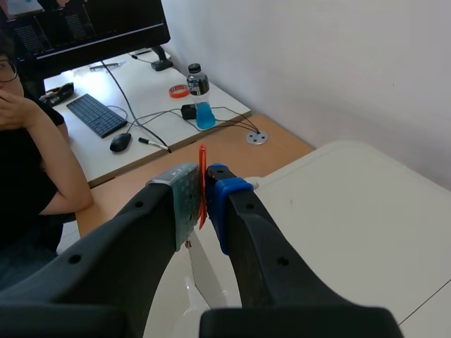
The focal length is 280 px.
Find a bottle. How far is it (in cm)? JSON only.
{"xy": [198, 80], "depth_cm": 87.0}
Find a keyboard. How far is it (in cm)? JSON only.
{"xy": [99, 117], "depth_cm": 111.3}
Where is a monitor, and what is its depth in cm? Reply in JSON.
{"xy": [60, 35], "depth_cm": 105.4}
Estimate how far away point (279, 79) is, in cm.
85.5
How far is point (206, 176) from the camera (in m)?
0.123
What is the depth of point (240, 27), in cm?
90.4
